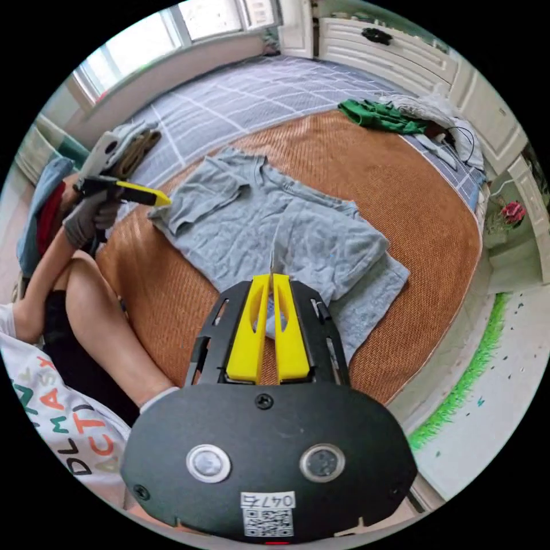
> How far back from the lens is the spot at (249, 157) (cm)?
32.5 centimetres.
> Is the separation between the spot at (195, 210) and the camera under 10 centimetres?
No.
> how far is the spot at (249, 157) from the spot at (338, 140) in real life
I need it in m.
0.274 metres.
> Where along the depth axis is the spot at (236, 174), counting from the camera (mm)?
317 millimetres.
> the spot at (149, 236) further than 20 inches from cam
No.
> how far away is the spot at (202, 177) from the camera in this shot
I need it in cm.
31.3 centimetres.
